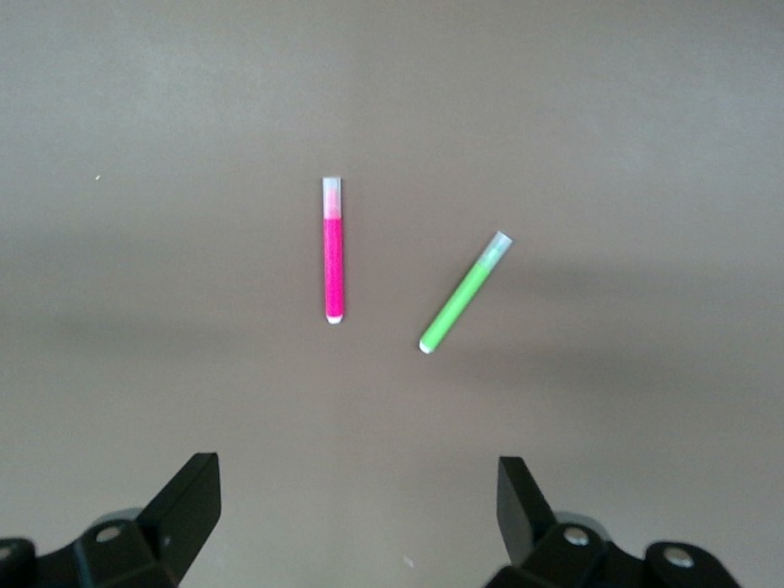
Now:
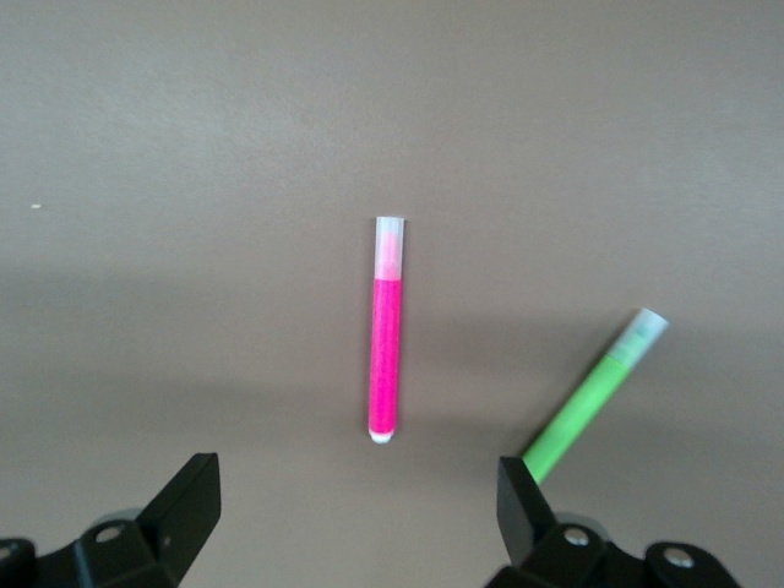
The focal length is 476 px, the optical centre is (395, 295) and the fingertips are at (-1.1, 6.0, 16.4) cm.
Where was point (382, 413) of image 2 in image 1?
[334, 305]
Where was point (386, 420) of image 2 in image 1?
[337, 309]
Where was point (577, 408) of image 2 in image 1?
[457, 299]
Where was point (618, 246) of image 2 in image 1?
[480, 192]
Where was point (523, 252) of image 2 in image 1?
[420, 198]
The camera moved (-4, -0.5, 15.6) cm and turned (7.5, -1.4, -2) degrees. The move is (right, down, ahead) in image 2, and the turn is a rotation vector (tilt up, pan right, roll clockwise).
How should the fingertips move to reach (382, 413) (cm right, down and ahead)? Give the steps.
In image 1: (334, 305)
Lens distortion: small
Corrected for the turn = (334, 305) rotated by (-7.5, 1.4, 2) degrees = (344, 366)
Disparity in y = 366 − 413 = -47 px
Pixels from centre = 366 − 295 = 71 px
Depth = (focal length × move down − pixels from centre × move ahead) / disparity = (476 × (-0.5) − 71 × 15.6) / (-47) = (-238 − 1107.6) / (-47) = -1345.6 / (-47) = 28.6 cm
Right of the camera = (x − centre x) × depth / focal length = (382 − 395) × 28.6 / 476 = -0.8 cm
Down from the camera = (y − centre y) × depth / focal length = (413 − 295) × 28.6 / 476 = 7.1 cm
From the fingertips = (right, down, depth) − fingertips = (-0.8, 7.1, 28.6) − (-1.1, 6.0, 16.4) = (0.3, 1.1, 12.2) cm
Would the fingertips close on that exact spot? no
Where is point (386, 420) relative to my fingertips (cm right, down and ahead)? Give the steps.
In image 1: (337, 309)
Lens distortion: small
Corrected for the turn = (337, 309) rotated by (-7.5, 1.4, 2) degrees = (347, 370)
Disparity in y = 370 − 420 = -50 px
Pixels from centre = 370 − 295 = 75 px
Depth = (focal length × move down − pixels from centre × move ahead) / disparity = (476 × (-0.5) − 75 × 15.6) / (-50) = (-238 − 1170) / (-50) = -1408 / (-50) = 28.2 cm
Right of the camera = (x − centre x) × depth / focal length = (386 − 395) × 28.2 / 476 = -0.5 cm
Down from the camera = (y − centre y) × depth / focal length = (420 − 295) × 28.2 / 476 = 7.4 cm
From the fingertips = (right, down, depth) − fingertips = (-0.5, 7.4, 28.2) − (-1.1, 6.0, 16.4) = (0.6, 1.4, 11.8) cm
Would the fingertips close on that exact spot? no
